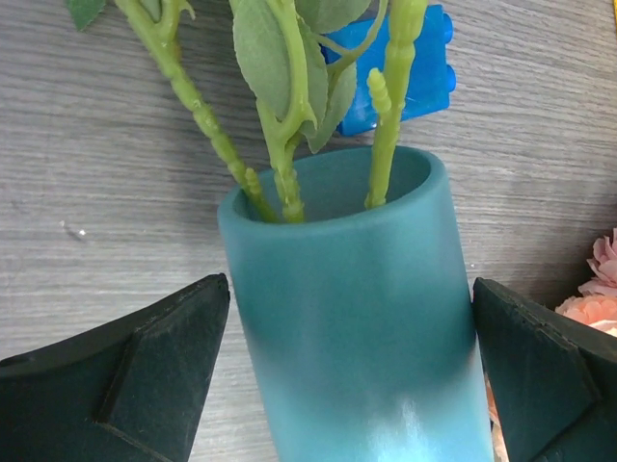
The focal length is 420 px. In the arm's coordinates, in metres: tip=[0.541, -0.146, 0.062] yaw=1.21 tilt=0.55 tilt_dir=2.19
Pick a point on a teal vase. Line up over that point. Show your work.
Teal vase: at (351, 288)
Where the gripper would land: (346, 282)
Offset right in the picture ≈ -0.012 m
Offset up in the picture ≈ 0.023 m
Picture right, in the arm's axes = (cos(yaw), sin(yaw)) = (cos(1.21), sin(1.21)) = (0.353, 0.936)
Picture up, in the arm's axes = (-sin(yaw), cos(yaw)) = (-0.936, 0.353)
Move = offset right * picture right + offset up * picture up = -0.012 * (0.353, 0.936) + 0.023 * (-0.936, 0.353) = (-0.026, -0.003) m
Goal = tip + move = (0.541, -0.146) + (-0.026, -0.003) = (0.515, -0.149) m
Distance to move = sqrt((-0.026)^2 + (-0.003)^2) = 0.026 m
Already lined up (within 0.02 m)? 0.026 >= 0.02, so no
